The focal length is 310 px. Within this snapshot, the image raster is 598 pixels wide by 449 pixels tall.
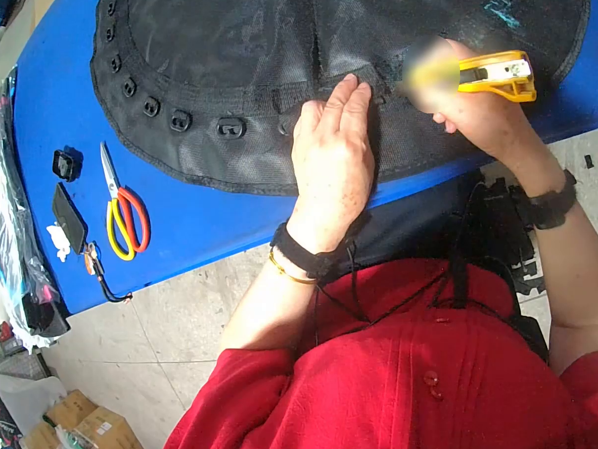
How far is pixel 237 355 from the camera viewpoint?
32.7 cm

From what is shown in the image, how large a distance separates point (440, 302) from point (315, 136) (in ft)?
0.793

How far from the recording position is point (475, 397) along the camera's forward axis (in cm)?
17.4

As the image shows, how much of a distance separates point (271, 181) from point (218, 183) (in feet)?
0.262

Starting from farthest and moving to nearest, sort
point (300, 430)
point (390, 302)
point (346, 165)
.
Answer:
point (390, 302)
point (346, 165)
point (300, 430)

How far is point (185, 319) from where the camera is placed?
143.9 centimetres

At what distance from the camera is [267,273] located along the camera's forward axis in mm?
333

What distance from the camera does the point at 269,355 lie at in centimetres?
32.2

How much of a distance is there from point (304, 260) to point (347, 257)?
4.53 inches

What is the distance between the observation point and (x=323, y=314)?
0.380 metres

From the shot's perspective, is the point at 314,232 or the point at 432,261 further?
the point at 432,261

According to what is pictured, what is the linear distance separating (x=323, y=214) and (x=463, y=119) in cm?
15.7

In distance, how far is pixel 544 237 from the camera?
23.0cm

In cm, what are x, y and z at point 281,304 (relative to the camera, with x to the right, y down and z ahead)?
(-2.0, 8.6, 32.3)

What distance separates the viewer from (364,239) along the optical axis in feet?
1.354

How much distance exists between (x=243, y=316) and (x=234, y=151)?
0.196m

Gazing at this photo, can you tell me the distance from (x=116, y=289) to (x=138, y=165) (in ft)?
0.806

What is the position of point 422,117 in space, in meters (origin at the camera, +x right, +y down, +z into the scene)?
(0.128, -0.115, 0.289)

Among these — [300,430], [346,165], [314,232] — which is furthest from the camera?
[314,232]

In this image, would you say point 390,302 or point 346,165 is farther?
point 390,302

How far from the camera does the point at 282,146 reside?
33.1 centimetres

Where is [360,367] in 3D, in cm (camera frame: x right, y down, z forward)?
(4.4, 10.5, 20.3)
